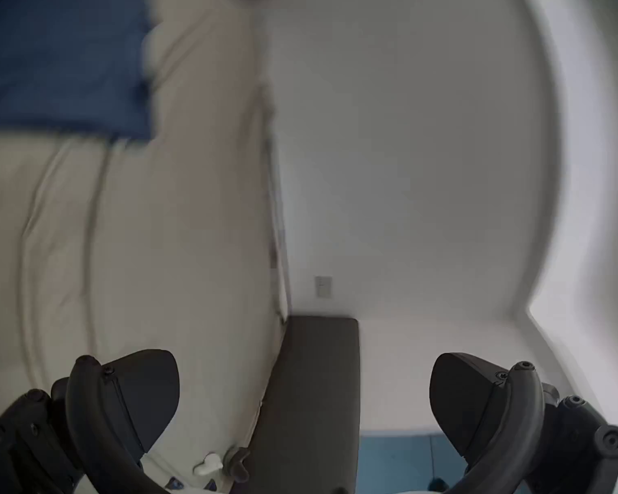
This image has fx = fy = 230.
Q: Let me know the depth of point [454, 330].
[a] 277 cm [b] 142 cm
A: [b]
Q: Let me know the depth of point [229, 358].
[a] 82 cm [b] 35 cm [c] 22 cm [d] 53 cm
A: [a]
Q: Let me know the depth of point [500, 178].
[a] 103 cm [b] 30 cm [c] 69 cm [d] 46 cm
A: [a]
